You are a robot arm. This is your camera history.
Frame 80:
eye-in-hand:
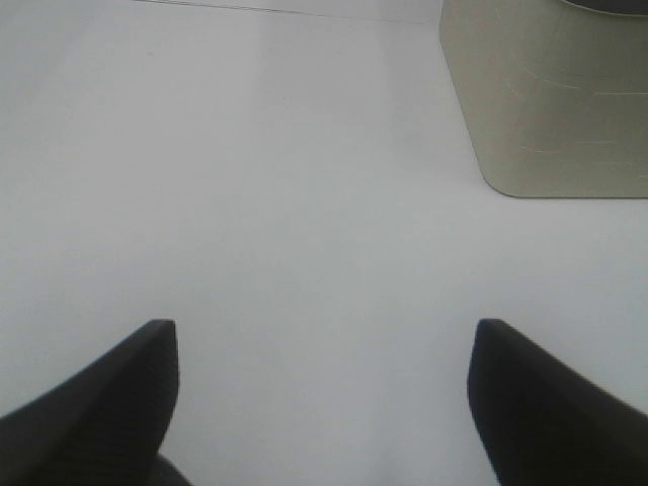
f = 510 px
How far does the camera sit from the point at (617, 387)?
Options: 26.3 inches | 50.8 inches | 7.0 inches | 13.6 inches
13.6 inches
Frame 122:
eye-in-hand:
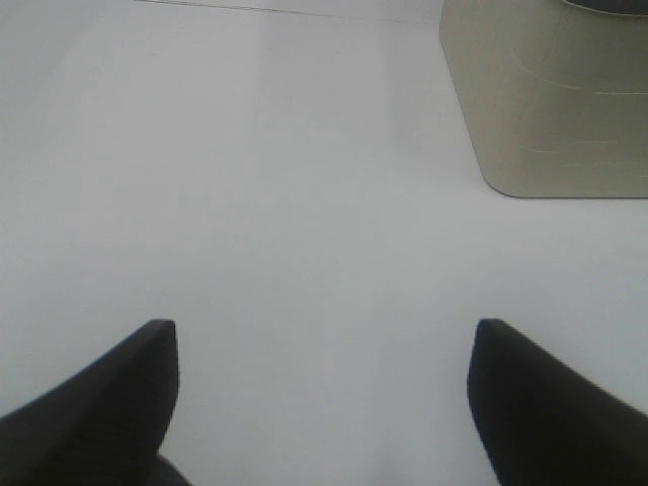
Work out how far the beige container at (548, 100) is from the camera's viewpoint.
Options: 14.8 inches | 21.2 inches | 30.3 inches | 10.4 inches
14.8 inches
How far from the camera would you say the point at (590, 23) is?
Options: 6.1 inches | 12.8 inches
12.8 inches
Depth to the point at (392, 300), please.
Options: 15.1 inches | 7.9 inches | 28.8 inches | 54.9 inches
15.1 inches
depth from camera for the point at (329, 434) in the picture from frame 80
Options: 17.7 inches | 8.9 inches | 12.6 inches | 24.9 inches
12.6 inches
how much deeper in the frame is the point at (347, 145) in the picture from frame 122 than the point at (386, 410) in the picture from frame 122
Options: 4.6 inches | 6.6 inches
6.6 inches
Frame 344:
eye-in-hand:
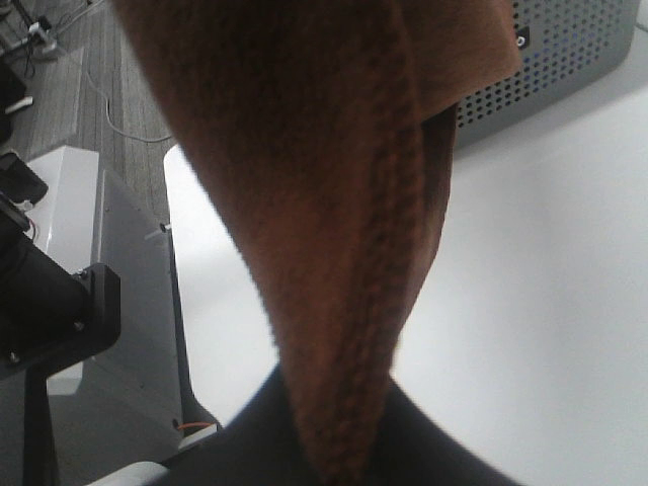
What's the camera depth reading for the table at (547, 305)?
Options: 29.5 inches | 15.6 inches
15.6 inches
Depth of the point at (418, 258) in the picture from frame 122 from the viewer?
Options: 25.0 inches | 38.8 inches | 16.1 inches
16.1 inches
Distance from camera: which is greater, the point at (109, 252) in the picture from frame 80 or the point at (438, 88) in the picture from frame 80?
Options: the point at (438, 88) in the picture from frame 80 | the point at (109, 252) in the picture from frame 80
the point at (438, 88) in the picture from frame 80
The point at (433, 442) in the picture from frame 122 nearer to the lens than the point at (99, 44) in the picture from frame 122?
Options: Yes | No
Yes
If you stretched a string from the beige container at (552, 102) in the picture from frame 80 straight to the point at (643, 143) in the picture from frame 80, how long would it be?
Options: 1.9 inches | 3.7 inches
3.7 inches
